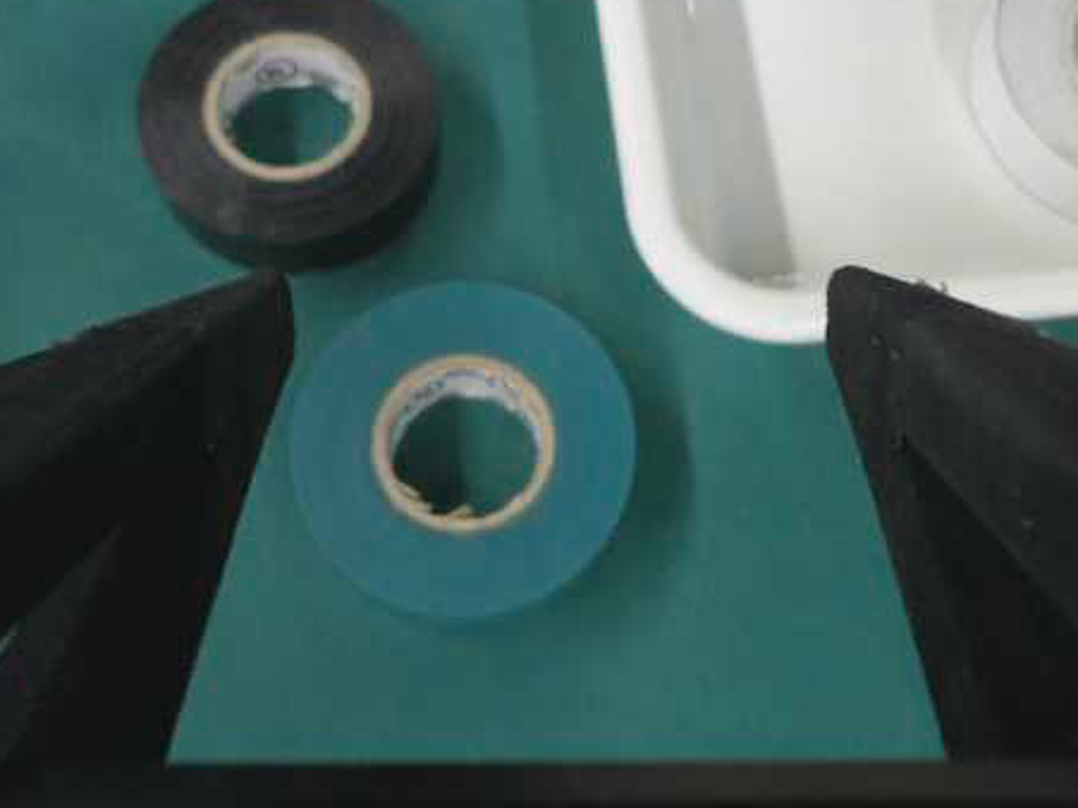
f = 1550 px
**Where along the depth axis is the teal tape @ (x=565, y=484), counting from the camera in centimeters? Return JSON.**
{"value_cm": 31.5}

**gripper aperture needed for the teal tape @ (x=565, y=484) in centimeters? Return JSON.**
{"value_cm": 7.0}

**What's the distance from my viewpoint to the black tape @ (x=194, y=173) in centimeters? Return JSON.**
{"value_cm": 33.4}

